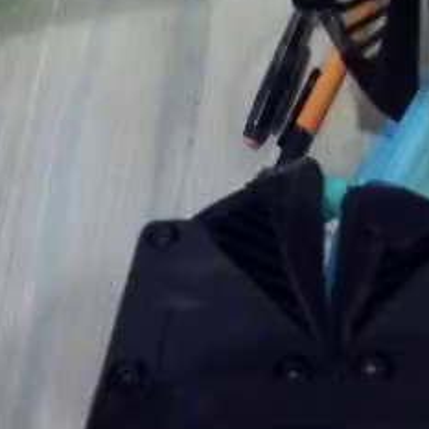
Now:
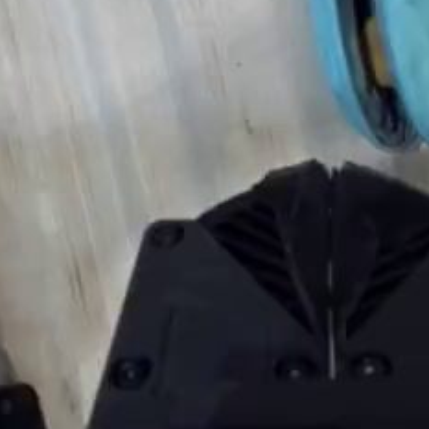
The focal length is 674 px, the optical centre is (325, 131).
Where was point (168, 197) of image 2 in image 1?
out of view
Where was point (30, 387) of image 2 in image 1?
out of view
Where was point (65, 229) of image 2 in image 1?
out of view
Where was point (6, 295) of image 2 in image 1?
out of view
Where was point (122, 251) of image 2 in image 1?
out of view
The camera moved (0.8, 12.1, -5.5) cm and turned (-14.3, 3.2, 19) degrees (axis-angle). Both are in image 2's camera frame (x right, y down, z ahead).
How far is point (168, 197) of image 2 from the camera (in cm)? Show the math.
In image 1: out of view, so can't triangulate
Depth ≈ 39.2 cm
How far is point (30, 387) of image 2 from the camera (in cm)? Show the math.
In image 1: out of view, so can't triangulate
Depth ≈ 40.9 cm
